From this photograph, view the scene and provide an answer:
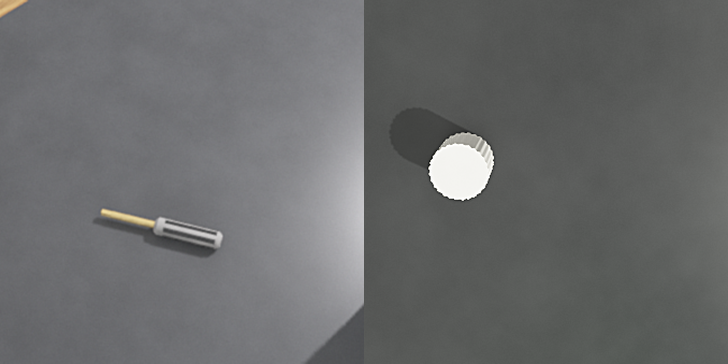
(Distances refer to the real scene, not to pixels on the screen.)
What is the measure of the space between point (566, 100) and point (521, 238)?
0.092 metres

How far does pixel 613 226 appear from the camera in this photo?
352 mm

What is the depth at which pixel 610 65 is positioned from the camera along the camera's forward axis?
12.61 inches

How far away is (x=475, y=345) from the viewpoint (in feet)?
1.253

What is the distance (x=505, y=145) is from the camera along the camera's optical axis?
0.337 metres

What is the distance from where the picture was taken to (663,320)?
1.223ft

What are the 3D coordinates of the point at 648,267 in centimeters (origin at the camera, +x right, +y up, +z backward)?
(6.5, -5.5, -36.1)

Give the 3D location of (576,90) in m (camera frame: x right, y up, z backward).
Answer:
(0.017, 0.053, -0.325)

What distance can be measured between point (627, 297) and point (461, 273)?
109 mm

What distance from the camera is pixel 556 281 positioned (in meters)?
0.365

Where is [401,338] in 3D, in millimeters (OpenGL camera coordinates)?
(-95, -104, -381)

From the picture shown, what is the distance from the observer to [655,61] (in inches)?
12.56

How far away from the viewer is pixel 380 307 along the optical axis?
374 millimetres

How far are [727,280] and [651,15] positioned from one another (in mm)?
175

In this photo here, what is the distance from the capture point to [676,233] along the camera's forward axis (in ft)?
1.157
